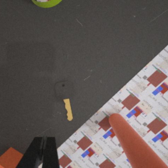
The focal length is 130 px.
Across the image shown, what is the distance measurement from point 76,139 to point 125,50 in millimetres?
822

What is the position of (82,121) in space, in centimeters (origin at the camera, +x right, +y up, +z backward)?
(-0.4, -5.6, -18.9)

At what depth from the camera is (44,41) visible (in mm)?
184

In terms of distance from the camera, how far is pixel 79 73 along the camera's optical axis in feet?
0.61

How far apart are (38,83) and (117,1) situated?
159mm

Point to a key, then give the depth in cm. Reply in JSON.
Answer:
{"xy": [65, 95], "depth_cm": 18.4}

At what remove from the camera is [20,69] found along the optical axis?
0.612 feet

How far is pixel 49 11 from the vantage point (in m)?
0.18

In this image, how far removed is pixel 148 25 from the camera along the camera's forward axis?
0.594ft

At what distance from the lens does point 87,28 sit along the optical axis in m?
0.18

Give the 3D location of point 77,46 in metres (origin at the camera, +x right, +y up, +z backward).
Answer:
(-0.011, 0.054, -0.184)

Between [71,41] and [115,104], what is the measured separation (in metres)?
0.73

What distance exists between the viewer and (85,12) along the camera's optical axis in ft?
0.59

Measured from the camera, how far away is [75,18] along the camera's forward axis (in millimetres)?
182

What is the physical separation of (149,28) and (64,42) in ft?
0.37
